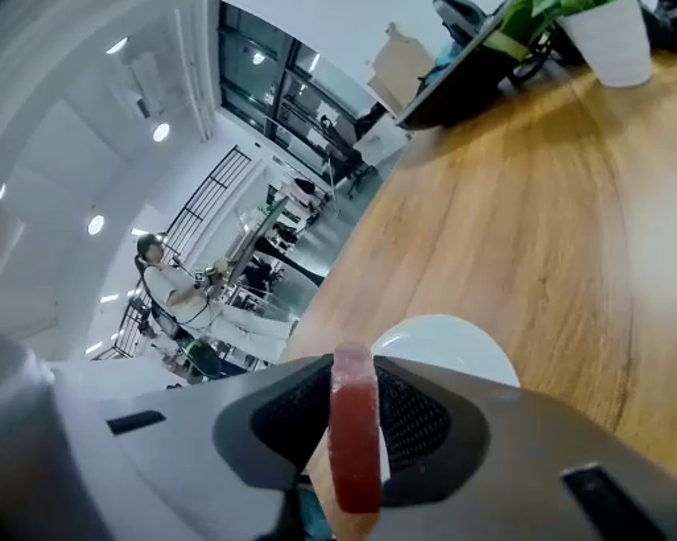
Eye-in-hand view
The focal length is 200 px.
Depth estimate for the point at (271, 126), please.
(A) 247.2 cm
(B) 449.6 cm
(B) 449.6 cm
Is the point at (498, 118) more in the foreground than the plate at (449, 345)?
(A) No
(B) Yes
(A) No
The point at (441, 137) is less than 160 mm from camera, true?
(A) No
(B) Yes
(A) No
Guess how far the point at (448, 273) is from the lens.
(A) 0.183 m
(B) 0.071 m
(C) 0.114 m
(A) 0.183 m
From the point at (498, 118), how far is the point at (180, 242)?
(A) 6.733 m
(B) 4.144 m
(A) 6.733 m
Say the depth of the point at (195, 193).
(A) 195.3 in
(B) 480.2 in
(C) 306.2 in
(A) 195.3 in
